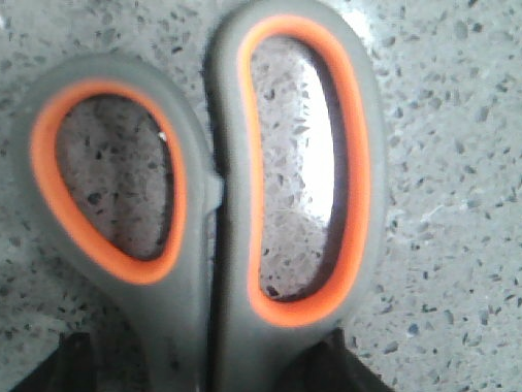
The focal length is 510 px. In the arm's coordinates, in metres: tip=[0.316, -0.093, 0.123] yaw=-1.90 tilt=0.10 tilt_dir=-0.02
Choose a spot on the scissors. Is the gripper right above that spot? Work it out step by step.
Scissors: at (220, 340)
Going straight down, the gripper lands at: (204, 371)
Offset right in the image ~ 0.002 m
Offset up in the image ~ 0.008 m
Image right, in the arm's axes = (cos(yaw), sin(yaw)) = (cos(-1.90), sin(-1.90)) = (-0.323, -0.946)
Image up, in the arm's axes = (-sin(yaw), cos(yaw)) = (0.946, -0.323)
Move = offset right * image right + offset up * image up = 0.002 * (-0.323, -0.946) + 0.008 * (0.946, -0.323) = (0.007, -0.004) m
New position = tip + move = (0.316, -0.093) + (0.007, -0.004) = (0.323, -0.097) m
Length of the move = sqrt(0.007**2 + (-0.004)**2) = 0.008 m
Lined up (within 0.02 m)? 0.008 < 0.02, so yes
